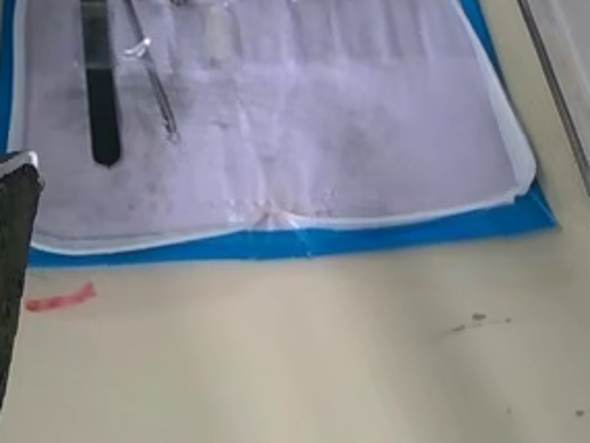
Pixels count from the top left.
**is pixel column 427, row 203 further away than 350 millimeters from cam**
no

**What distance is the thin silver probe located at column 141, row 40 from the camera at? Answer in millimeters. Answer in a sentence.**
It's roughly 279 millimeters from the lens.

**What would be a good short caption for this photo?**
Tool pouch on a pale tabletop

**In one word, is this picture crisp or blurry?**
Blurry

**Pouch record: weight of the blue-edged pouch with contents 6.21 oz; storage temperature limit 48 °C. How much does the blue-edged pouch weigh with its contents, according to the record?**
It weighs 6.21 oz with its contents.

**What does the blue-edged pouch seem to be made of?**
It seems to be made of flexible plastic or vinyl.

